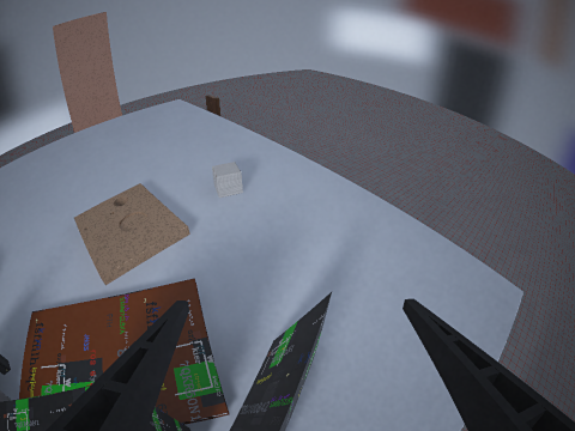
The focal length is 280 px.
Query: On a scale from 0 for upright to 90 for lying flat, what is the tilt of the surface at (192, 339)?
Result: 90 degrees.
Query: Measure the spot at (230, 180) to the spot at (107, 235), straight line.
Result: 223 millimetres.
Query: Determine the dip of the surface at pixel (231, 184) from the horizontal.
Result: 90 degrees.
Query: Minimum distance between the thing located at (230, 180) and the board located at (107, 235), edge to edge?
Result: 88 millimetres.
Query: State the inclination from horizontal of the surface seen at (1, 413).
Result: 0 degrees.
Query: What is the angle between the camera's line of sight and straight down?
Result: 52 degrees.
